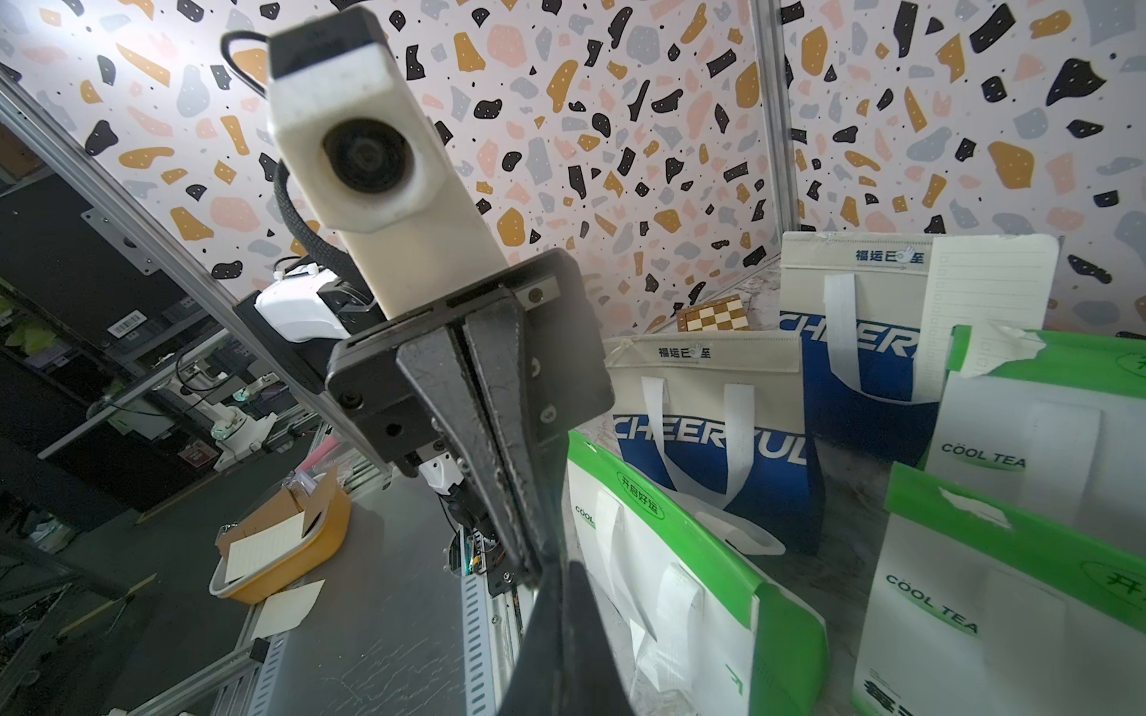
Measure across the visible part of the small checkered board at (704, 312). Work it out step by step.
Actual size ≈ 12.2 cm
Edges: (678, 313), (746, 312)
Apparent size = sqrt((746 - 678)^2 + (313 - 312)^2) = 68 px
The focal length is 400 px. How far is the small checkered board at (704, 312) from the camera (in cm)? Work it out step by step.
Distance = focal length * actual size / apparent size = 400 * 12.2 / 68 = 71.8 cm
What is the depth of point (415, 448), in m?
0.167
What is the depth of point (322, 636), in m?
0.647
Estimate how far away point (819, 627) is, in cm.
30.4
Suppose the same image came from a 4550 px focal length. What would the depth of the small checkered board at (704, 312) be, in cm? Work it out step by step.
Distance = focal length * actual size / apparent size = 4550 * 12.2 / 68 = 816.3 cm
